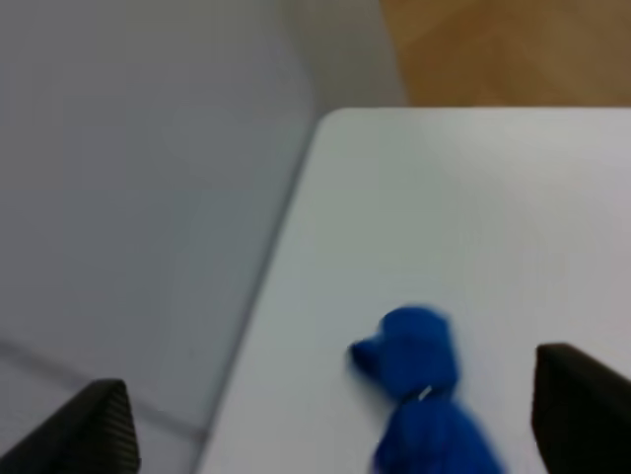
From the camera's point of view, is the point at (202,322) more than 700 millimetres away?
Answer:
no
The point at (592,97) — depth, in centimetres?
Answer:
147.0 centimetres
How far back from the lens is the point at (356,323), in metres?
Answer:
0.560 metres
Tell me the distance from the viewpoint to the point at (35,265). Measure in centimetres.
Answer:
38.9 centimetres
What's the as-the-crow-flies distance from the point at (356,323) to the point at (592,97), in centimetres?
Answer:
118.4 centimetres
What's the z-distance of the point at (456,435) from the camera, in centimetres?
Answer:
43.1 centimetres
